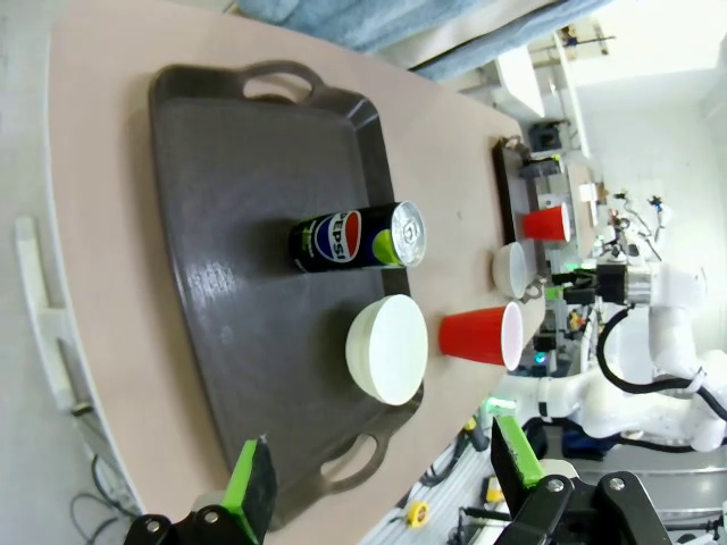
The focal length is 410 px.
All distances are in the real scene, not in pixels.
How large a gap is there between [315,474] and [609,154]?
5.304m

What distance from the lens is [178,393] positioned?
0.905 ft

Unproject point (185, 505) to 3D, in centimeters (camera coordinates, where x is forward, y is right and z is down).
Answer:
(26.5, -13.7, 17.6)

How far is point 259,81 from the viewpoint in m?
0.348

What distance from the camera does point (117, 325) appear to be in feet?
0.791

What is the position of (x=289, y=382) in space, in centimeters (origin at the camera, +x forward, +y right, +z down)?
(36.0, -6.7, 9.3)

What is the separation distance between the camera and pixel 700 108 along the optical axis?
3.373 m

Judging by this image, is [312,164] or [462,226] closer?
[312,164]

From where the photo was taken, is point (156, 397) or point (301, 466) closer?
point (156, 397)

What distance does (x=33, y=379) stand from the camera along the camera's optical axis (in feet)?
2.506

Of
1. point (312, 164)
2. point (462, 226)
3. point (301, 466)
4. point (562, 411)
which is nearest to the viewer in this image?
point (301, 466)

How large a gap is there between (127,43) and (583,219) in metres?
2.507

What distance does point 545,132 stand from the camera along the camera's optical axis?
15.279 feet

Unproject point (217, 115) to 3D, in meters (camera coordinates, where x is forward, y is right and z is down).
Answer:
(0.312, -0.122, -0.137)

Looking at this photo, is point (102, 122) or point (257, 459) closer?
point (257, 459)

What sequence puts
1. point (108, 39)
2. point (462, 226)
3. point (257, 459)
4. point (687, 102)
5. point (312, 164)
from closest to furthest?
1. point (257, 459)
2. point (108, 39)
3. point (312, 164)
4. point (462, 226)
5. point (687, 102)

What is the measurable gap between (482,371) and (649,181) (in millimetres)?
4802

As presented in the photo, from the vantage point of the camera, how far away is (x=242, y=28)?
333mm

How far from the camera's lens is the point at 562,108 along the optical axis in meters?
3.942

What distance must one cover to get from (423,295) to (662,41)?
157.70 inches

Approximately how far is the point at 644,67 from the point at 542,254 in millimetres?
3263

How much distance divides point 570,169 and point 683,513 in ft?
9.558

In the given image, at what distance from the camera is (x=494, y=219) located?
0.851 m
